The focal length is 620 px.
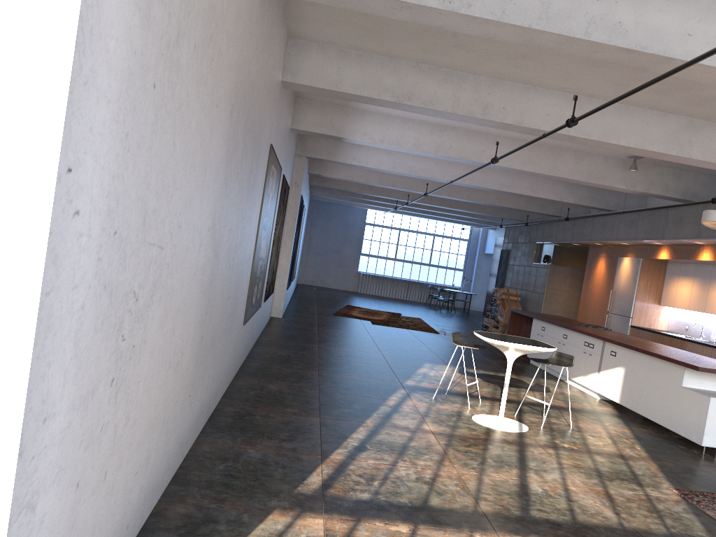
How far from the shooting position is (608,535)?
4.16 meters

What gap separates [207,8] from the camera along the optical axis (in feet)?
9.60

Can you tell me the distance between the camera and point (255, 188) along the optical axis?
20.5 feet

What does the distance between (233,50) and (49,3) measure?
2377mm

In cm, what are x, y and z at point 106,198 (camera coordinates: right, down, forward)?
(-88, -26, 196)

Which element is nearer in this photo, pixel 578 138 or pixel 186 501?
pixel 186 501

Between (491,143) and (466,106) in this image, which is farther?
(491,143)

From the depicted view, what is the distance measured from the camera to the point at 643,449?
6690 millimetres

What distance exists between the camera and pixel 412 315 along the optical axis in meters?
19.1

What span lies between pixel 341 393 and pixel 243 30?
13.9ft

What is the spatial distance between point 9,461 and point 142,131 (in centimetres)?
119

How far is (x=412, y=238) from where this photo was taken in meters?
26.7

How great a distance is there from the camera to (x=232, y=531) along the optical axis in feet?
11.1

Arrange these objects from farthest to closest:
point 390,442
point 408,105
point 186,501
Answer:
point 408,105, point 390,442, point 186,501

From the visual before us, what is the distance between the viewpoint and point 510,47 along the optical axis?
642cm

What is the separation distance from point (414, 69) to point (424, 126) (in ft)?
9.80

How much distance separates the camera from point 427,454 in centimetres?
530

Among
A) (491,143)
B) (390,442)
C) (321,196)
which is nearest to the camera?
(390,442)

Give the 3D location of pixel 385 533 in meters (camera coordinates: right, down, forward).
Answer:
(0.01, 1.48, 3.65)

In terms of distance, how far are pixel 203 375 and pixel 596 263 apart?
11978mm

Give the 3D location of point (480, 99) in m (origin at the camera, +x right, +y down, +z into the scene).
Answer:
(1.17, -2.21, 7.51)

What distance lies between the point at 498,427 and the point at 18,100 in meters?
5.87

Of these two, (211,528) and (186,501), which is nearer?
(211,528)
